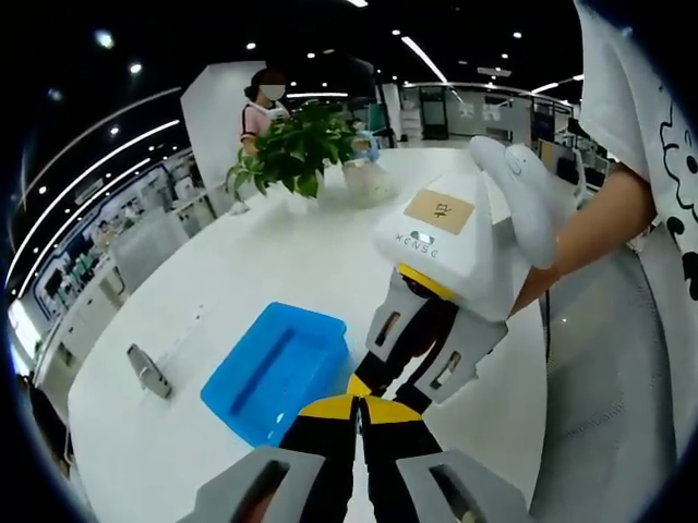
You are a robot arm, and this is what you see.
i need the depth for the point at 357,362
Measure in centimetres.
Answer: About 27.5 centimetres from the camera.
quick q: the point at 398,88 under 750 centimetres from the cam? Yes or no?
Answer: Yes.
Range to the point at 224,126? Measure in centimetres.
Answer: 224.8 centimetres, roughly.
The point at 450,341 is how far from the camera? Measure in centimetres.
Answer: Maybe 12.9 centimetres.
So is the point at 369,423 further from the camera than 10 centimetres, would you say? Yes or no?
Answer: No.
